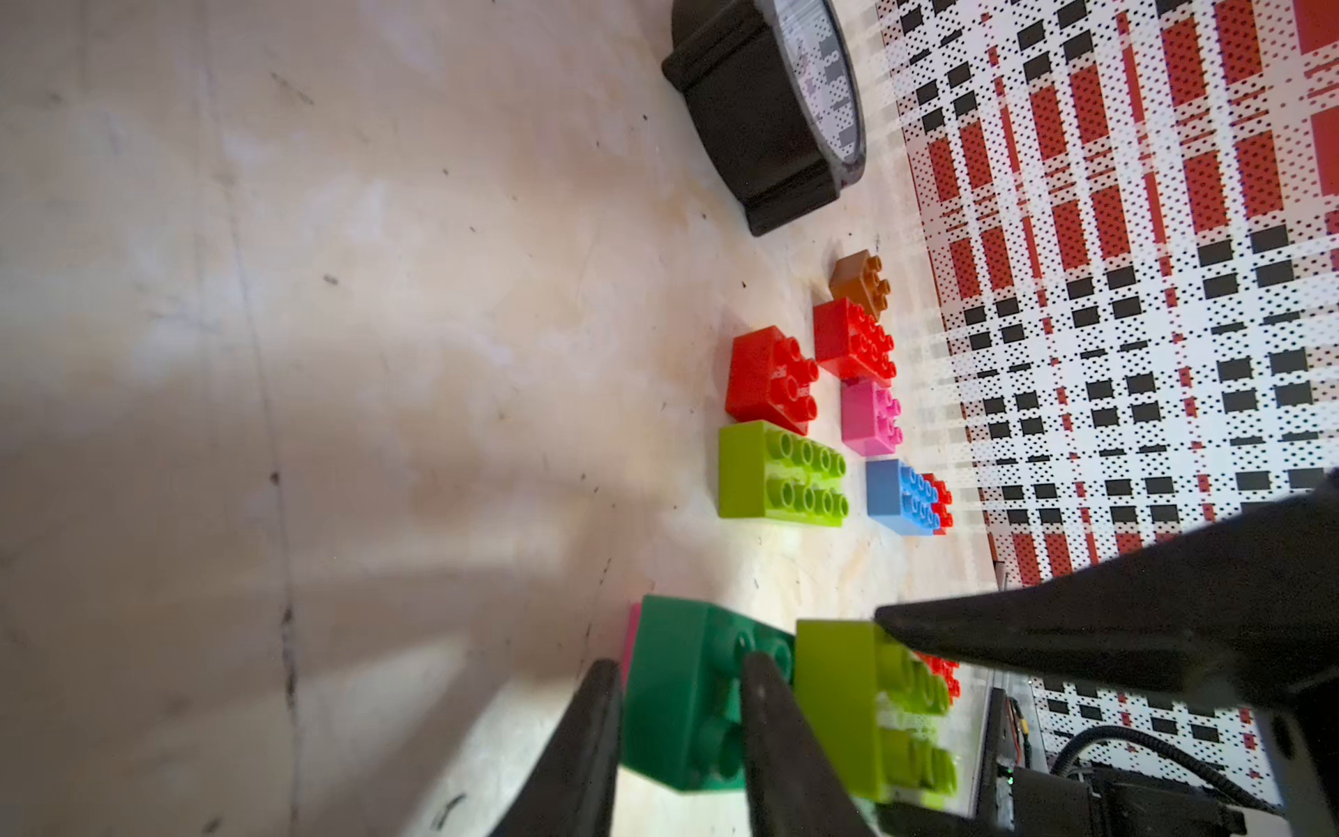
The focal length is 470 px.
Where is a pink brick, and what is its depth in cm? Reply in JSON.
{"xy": [872, 408], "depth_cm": 25.9}
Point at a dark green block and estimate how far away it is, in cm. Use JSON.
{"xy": [694, 640], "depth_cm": 9.5}
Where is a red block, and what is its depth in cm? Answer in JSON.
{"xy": [853, 344], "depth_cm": 24.4}
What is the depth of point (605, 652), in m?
0.123
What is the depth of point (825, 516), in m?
0.186
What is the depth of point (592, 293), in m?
0.136
